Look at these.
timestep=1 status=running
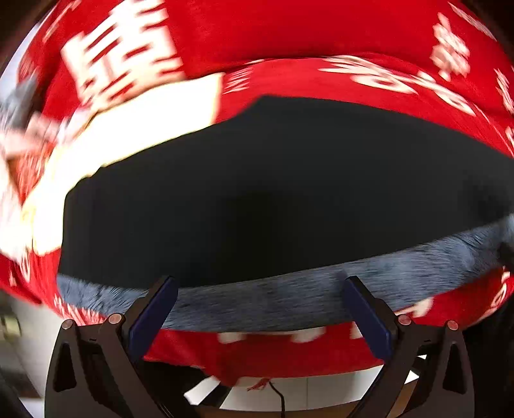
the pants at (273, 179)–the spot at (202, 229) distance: 6.4 centimeters
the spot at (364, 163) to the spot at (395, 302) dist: 10.8 centimeters
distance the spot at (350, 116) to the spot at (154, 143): 25.3 centimeters
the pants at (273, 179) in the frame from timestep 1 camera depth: 14.5 centimeters
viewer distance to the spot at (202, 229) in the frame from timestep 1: 14.2 centimeters
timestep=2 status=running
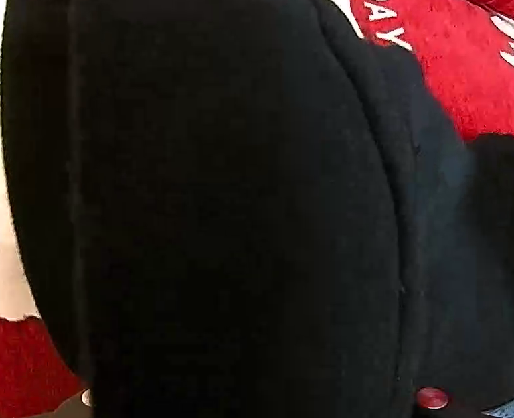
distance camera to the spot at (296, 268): 6.0 centimeters
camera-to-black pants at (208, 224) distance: 5.7 centimeters
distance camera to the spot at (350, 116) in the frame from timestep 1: 15.6 centimeters
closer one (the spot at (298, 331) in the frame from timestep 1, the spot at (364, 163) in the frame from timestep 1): The spot at (298, 331) in the frame from timestep 1
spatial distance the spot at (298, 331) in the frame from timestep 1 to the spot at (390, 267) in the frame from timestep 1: 7.6 centimeters
